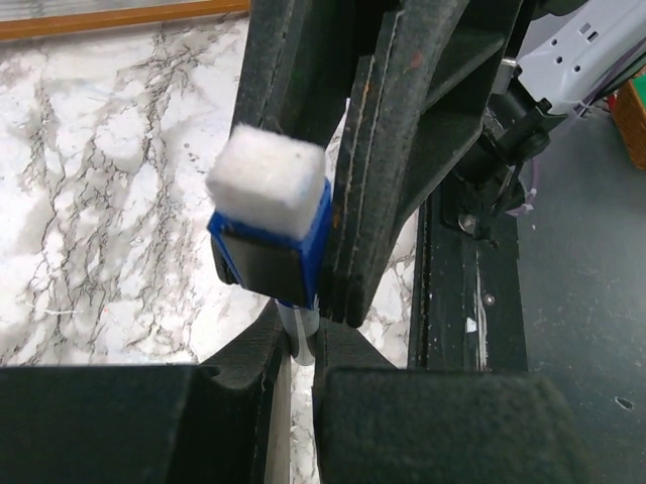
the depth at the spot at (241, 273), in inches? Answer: 2.5 inches
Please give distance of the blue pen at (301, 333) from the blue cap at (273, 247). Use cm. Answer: 5.4 centimeters
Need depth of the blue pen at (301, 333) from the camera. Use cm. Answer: 10.3 centimeters
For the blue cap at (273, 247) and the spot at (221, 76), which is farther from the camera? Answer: the spot at (221, 76)
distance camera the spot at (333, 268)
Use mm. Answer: 57 millimeters
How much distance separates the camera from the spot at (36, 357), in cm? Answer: 28.8 centimeters
